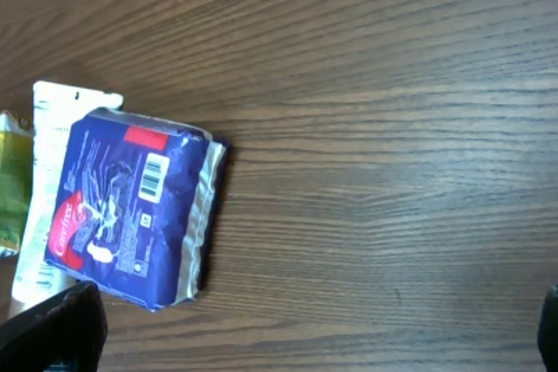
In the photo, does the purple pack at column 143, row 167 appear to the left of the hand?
Yes.
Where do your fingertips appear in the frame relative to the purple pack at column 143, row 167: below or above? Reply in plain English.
The fingertips appear below the purple pack at column 143, row 167 in the frame.
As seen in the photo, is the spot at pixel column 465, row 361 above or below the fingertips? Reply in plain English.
The spot at pixel column 465, row 361 appears below the fingertips in the photo.
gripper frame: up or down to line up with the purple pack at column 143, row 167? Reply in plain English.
It's down.
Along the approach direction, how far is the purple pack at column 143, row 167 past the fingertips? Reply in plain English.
Estimated 0.211 meters.
